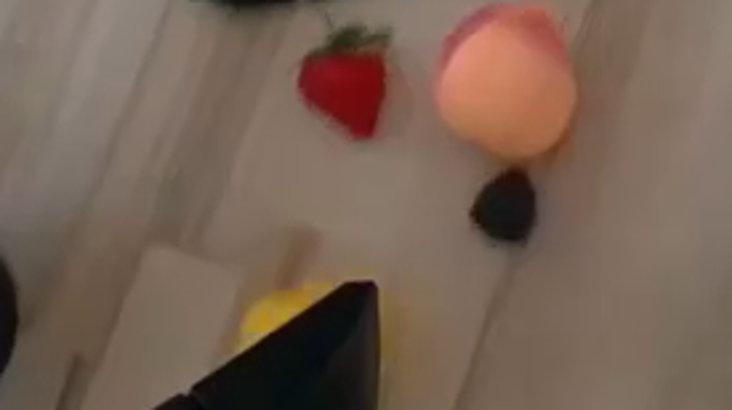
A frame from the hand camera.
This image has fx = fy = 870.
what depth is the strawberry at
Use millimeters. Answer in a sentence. The camera's distance to the strawberry comes out to 306 mm.
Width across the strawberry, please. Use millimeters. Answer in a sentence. The true width of the strawberry is 30 mm.
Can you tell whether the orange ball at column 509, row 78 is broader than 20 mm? Yes.
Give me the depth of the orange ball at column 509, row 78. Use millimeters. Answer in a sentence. The camera sees the orange ball at column 509, row 78 at a depth of 281 mm.
